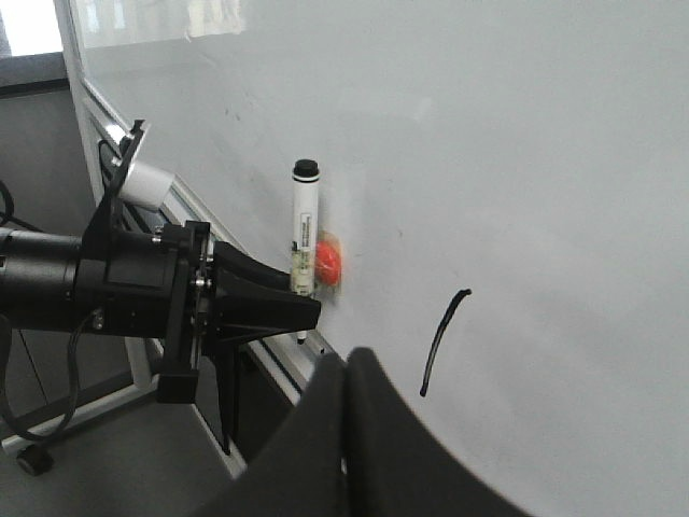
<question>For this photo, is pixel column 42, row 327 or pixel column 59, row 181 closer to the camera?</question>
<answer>pixel column 42, row 327</answer>
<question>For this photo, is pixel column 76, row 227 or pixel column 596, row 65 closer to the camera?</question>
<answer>pixel column 596, row 65</answer>
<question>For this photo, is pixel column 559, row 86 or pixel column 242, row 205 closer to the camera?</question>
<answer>pixel column 559, row 86</answer>
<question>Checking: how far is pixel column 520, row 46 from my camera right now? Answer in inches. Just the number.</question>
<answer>7</answer>
